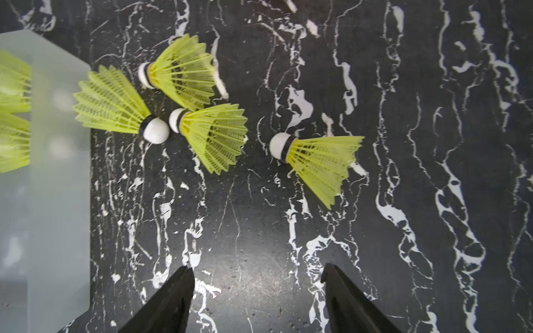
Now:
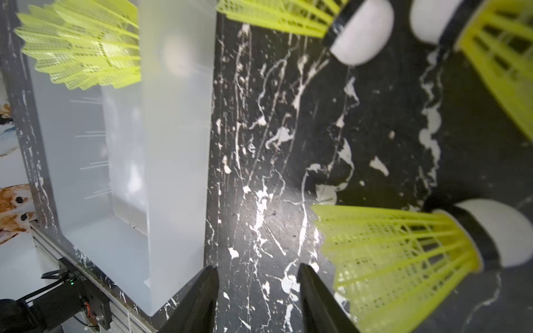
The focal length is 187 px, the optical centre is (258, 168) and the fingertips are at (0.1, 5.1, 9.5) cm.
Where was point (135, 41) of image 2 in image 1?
[26, 141]
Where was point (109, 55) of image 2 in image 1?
[1, 151]
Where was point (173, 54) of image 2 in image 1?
[56, 146]
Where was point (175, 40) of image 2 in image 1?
[58, 139]
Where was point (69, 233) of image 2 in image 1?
out of view
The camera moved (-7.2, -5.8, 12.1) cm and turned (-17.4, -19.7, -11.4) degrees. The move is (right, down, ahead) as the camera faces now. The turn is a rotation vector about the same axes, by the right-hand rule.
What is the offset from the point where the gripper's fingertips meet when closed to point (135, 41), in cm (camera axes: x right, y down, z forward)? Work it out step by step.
Same point in image 1: (26, 141)
Lens distortion: small, but non-square pixels can throw off triangulation
Depth by eye ≈ 12.4 cm
Right of the camera ≈ -8.2 cm
Down from the camera ≈ -7.9 cm
From the fingertips = (right, down, depth) - fingertips = (-8.2, -7.9, 12.4) - (0.1, 5.1, 9.5) = (-8.3, -13.0, 2.9) cm
Between the fingers? no
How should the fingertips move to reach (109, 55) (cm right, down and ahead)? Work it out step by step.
Same point in image 1: (1, 151)
Lens distortion: small, but non-square pixels can throw off triangulation
Depth by eye ≈ 13.1 cm
Right of the camera ≈ -10.5 cm
Down from the camera ≈ -7.5 cm
From the fingertips = (right, down, depth) - fingertips = (-10.5, -7.5, 13.1) - (0.1, 5.1, 9.5) = (-10.6, -12.6, 3.6) cm
Between the fingers? no
